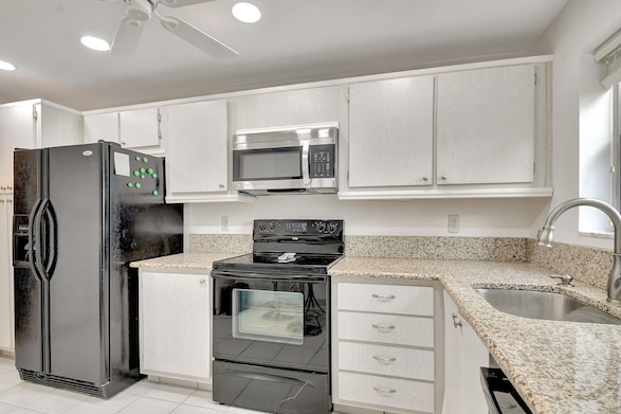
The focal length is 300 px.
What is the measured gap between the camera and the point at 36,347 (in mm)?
2108

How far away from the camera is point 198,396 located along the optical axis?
6.63 feet

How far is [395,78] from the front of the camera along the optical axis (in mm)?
1921

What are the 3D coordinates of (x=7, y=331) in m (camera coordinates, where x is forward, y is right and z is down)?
(2.48, -2.49, 1.03)

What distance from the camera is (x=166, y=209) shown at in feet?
8.10

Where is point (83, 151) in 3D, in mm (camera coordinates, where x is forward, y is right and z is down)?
(1986, -1504, -365)

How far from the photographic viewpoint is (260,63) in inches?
87.4

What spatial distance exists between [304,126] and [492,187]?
4.14 feet

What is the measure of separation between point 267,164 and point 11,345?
261cm

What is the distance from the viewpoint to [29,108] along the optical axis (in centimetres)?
240

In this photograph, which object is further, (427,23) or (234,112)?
(234,112)

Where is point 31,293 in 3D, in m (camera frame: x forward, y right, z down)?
(2.12, -1.97, 0.61)

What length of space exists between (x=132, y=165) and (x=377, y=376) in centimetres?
212

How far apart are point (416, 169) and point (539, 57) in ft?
3.02

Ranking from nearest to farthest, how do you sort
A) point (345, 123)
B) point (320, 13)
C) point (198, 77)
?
point (320, 13)
point (345, 123)
point (198, 77)

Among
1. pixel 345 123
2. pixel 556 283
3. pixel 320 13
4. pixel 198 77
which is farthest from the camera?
pixel 198 77

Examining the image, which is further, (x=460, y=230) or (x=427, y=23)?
(x=460, y=230)

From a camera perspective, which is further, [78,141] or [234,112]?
[78,141]

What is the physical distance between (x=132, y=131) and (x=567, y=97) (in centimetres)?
296

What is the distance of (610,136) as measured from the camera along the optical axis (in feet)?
4.72

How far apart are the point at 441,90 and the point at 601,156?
2.86 ft

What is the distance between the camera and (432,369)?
159 centimetres

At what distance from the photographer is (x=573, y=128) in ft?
4.94
